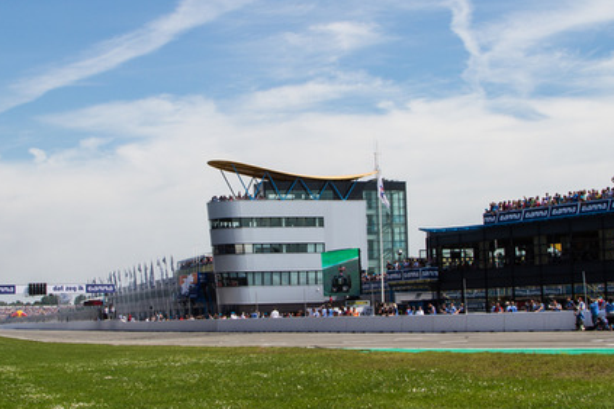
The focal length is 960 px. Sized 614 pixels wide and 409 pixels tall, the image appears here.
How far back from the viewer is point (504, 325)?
50455 mm

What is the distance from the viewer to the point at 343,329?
62165 millimetres

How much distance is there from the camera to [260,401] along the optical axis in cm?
1622

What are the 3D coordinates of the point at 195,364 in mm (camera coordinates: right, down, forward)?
(-3202, 4569, 27492)

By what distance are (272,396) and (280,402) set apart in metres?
1.05

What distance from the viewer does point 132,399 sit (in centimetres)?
1762

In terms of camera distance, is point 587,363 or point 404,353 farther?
point 404,353

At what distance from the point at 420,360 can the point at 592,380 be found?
8.43m

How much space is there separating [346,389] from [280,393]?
116 centimetres

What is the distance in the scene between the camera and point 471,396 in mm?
14684

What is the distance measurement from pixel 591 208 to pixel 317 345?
155ft

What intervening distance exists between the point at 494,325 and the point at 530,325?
92.2 inches

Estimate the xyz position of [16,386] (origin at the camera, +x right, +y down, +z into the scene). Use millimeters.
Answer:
(-6840, 4286, 22493)

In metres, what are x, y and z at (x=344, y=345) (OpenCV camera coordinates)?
(1.47, 5.58, 38.35)

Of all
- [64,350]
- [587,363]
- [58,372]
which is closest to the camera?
[587,363]

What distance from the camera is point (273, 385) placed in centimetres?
1917

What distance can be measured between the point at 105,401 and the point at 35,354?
86.4ft

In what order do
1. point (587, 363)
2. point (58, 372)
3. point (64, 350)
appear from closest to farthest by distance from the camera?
point (587, 363) → point (58, 372) → point (64, 350)

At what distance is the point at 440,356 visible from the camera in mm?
25607

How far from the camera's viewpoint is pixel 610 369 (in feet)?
59.3

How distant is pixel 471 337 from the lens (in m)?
42.9
